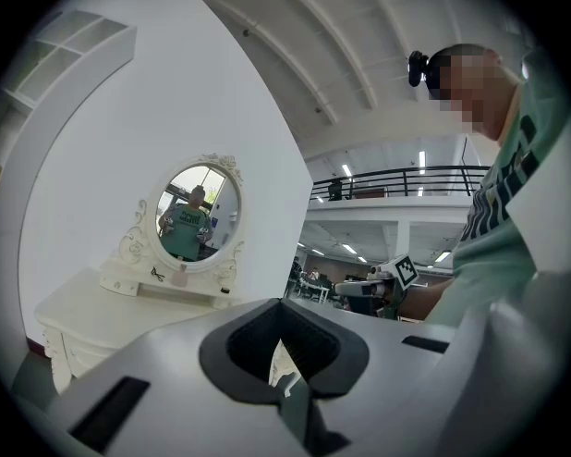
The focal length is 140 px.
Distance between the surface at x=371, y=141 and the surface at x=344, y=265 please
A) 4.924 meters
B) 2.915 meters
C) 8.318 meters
A) 4.924 meters
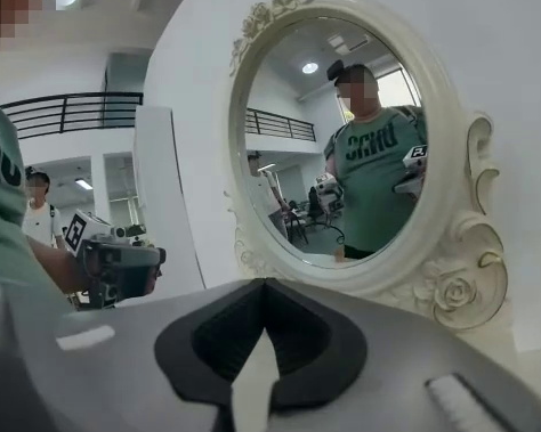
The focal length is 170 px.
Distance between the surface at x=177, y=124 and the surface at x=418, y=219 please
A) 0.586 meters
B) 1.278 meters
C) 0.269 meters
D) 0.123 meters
B) 1.278 meters
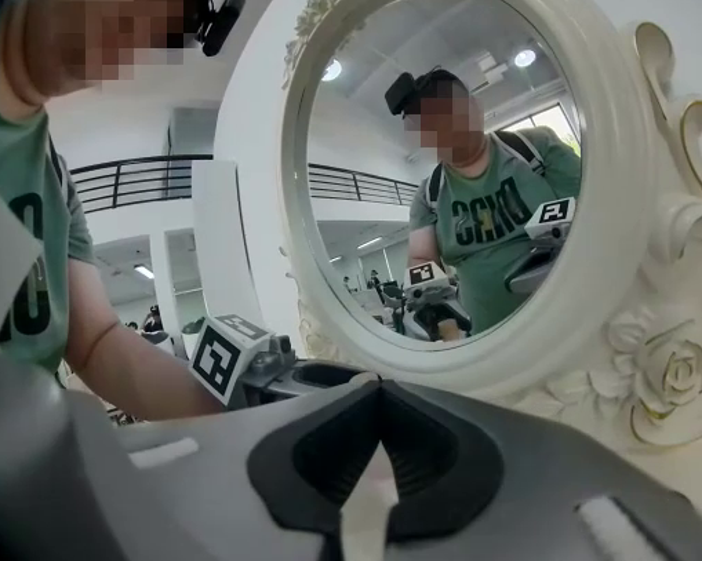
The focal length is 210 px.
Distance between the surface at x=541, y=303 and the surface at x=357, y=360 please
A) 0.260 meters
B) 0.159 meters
A) 0.260 meters
